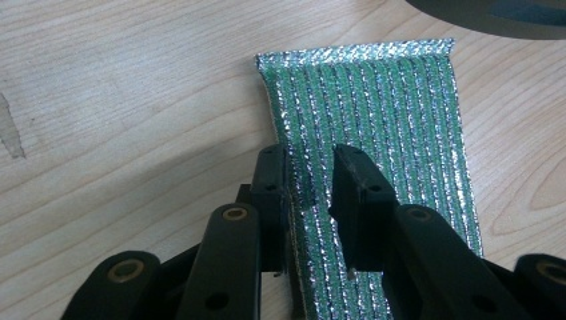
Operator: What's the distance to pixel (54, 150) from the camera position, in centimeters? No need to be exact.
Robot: 12
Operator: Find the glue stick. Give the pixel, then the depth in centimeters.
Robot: not in the image
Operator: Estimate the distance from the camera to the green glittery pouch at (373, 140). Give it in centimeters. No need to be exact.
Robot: 12
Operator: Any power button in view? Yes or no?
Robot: no
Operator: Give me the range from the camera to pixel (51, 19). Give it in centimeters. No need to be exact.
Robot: 12
